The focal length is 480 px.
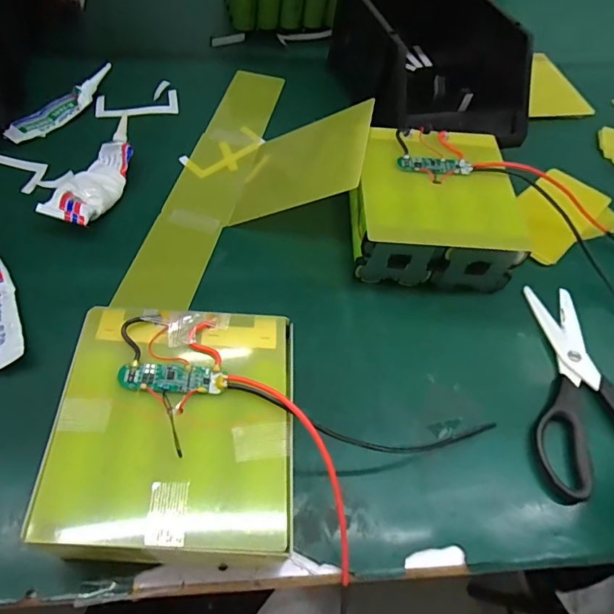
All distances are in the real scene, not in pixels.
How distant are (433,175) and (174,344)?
276mm

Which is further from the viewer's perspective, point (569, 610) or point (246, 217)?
point (569, 610)

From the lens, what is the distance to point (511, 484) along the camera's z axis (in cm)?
36.6

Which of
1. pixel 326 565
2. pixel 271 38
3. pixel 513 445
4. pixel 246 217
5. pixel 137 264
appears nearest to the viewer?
pixel 326 565

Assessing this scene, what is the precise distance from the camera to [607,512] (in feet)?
1.173

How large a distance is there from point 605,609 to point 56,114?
2.938 ft

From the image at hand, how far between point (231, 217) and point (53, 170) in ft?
0.729

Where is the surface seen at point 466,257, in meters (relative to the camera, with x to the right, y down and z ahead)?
(0.135, -0.044, 0.423)

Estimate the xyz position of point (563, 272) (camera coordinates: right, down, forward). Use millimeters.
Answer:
(242, -34, 480)

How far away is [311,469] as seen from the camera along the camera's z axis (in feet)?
1.122

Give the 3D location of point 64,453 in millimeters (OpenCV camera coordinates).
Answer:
(-136, 82, 257)

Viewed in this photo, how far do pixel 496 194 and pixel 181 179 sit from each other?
1.016ft

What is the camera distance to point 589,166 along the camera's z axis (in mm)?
584

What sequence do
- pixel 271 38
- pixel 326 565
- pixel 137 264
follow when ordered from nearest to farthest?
pixel 326 565, pixel 137 264, pixel 271 38

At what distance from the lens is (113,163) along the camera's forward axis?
0.479 meters

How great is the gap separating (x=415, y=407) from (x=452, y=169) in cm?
21.4

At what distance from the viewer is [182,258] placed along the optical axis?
0.435 m

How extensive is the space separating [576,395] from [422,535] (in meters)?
0.169

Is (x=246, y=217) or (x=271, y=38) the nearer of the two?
(x=246, y=217)

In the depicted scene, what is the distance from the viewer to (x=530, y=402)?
1.316 feet

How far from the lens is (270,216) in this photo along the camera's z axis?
480mm

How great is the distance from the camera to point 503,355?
0.425 m
